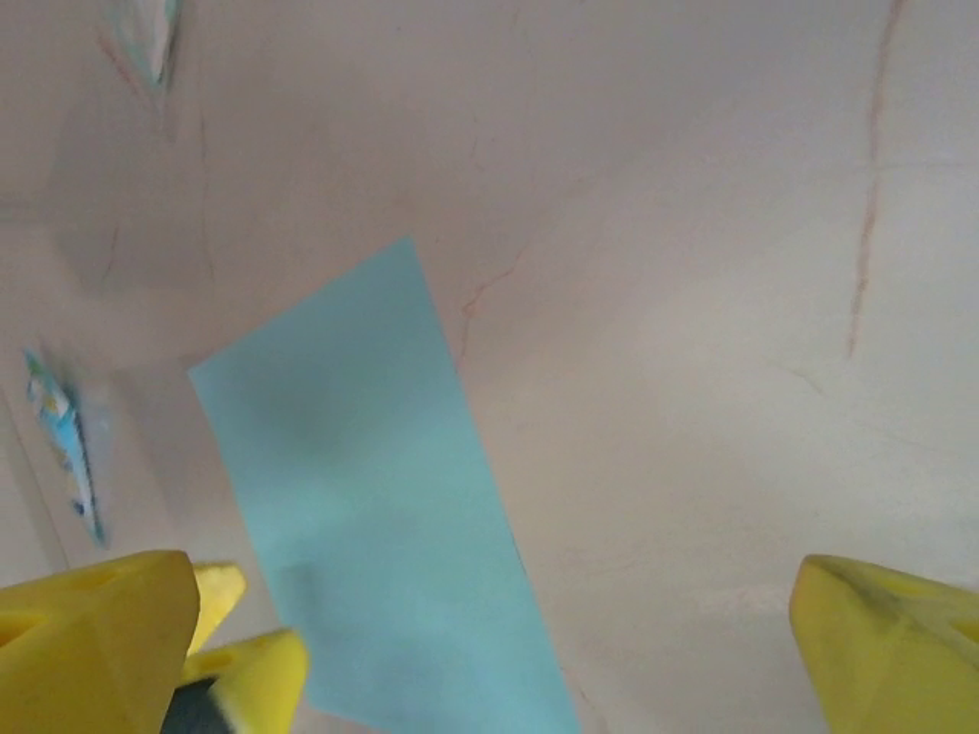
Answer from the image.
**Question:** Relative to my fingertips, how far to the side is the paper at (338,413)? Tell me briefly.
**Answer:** To be in line with the paper at (338,413), the fingertips should slide 6.2 cm left.

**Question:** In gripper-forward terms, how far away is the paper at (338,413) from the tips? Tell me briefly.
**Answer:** Looking down the gripper's axis, the fingertips are behind the paper at (338,413) by 13.9 cm.

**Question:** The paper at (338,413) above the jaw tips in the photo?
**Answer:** Yes.

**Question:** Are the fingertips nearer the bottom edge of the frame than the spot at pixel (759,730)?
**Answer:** No.

